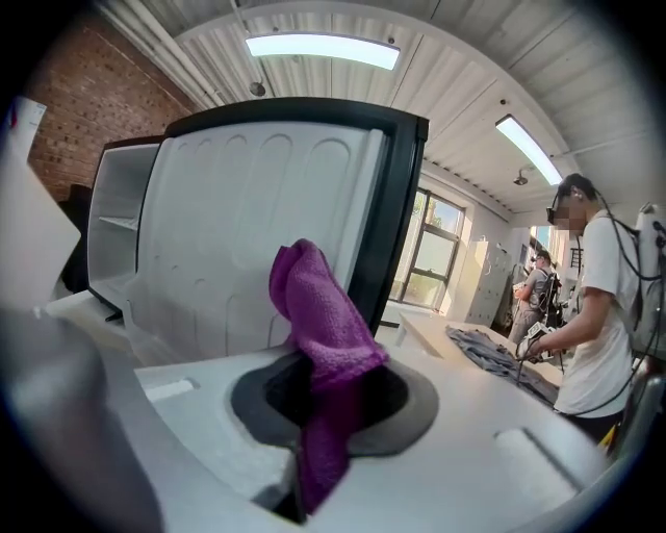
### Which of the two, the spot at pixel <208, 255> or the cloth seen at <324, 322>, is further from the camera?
the spot at pixel <208, 255>

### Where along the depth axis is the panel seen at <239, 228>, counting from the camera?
approximately 14.4cm

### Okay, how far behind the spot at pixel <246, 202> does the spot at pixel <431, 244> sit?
approximately 259.7cm

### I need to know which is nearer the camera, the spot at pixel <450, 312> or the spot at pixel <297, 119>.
the spot at pixel <297, 119>

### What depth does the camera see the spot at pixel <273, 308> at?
approximately 14.3cm

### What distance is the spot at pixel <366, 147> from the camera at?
approximately 11.5cm

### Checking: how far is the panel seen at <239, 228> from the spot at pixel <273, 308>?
approximately 8.7cm

